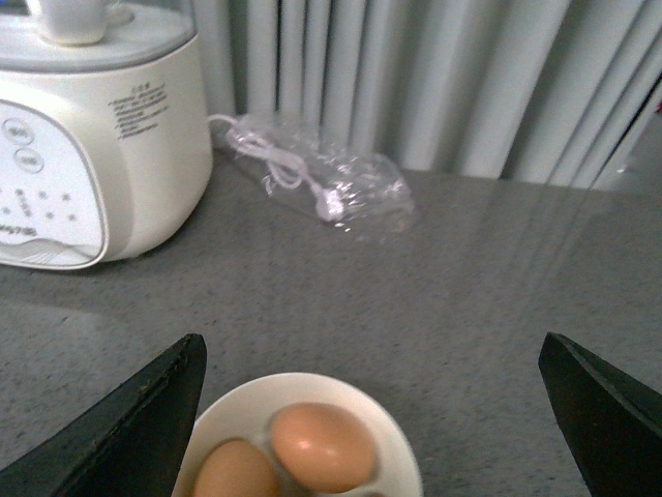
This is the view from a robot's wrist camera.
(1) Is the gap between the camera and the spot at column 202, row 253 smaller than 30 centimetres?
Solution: No
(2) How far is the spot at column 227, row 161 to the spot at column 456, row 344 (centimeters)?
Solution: 36.2 centimetres
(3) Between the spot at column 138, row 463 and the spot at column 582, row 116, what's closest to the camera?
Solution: The spot at column 138, row 463
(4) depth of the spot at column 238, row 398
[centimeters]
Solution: 21.9 centimetres
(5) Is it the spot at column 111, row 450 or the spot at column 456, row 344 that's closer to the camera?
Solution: The spot at column 111, row 450
